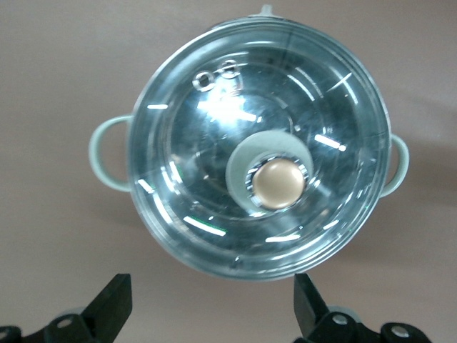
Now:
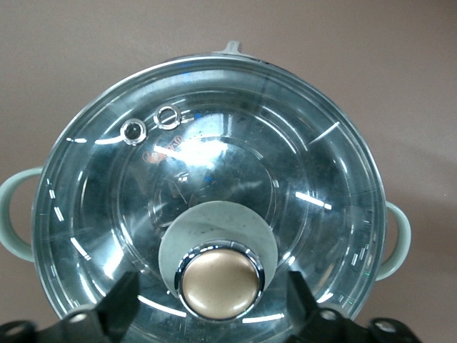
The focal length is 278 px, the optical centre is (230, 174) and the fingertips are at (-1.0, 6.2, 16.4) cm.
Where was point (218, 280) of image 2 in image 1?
[279, 180]
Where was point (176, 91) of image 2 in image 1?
[229, 48]
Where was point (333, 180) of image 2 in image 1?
[347, 124]
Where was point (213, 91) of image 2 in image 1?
[251, 49]
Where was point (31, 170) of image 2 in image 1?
[117, 118]
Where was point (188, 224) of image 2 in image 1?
[249, 148]
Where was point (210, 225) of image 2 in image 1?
[264, 148]
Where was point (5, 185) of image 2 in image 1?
[97, 131]
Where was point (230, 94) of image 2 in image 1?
[262, 52]
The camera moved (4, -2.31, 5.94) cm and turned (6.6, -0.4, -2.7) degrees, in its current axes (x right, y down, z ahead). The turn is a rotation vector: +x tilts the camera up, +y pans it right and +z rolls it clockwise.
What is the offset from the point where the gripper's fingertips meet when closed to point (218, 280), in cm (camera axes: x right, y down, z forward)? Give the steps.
Same point in image 1: (279, 180)
Lens distortion: small
Without the rotation = (279, 180) rotated by (-6.6, 0.4, 2.7) degrees = (280, 215)
Parallax in y = 215 - 280 = -65 px
Pixels from centre = 215 - 174 = 41 px
Depth = (focal length * move down - pixels from centre * move ahead) / parallax = (278 * (-2.31) - 41 * 5.94) / (-65) = (-642.18 - 243.54) / (-65) = -885.72 / (-65) = 13.6 cm
Right of the camera = (x - centre x) * depth / focal length = (218 - 230) * 13.6 / 278 = -0.6 cm
Down from the camera = (y - centre y) * depth / focal length = (280 - 174) * 13.6 / 278 = 5.2 cm
Offset = (right, down, depth) - fingertips = (-0.6, 5.2, 13.6) - (-1.0, 6.2, 16.4) = (0.4, -1.0, -2.8) cm
If I closed now, would that point be between the fingertips? maybe
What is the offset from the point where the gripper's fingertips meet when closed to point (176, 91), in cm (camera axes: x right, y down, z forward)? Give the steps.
Same point in image 1: (229, 48)
Lens distortion: small
Without the rotation = (229, 48) rotated by (-6.6, 0.4, 2.7) degrees = (236, 85)
Parallax in x = 236 - 176 = 60 px
Pixels from centre = 236 - 230 = 6 px
Depth = (focal length * move right - pixels from centre * move ahead) / parallax = (278 * 4 - 6 * 5.94) / 60 = (1112 - 35.64) / 60 = 1076.36 / 60 = 17.9 cm
Right of the camera = (x - centre x) * depth / focal length = (176 - 230) * 17.9 / 278 = -3.5 cm
Down from the camera = (y - centre y) * depth / focal length = (91 - 174) * 17.9 / 278 = -5.3 cm
Offset = (right, down, depth) - fingertips = (-3.5, -5.3, 17.9) - (-1.0, 6.2, 16.4) = (-2.5, -11.5, 1.5) cm
If I closed now, would that point be between the fingertips? no
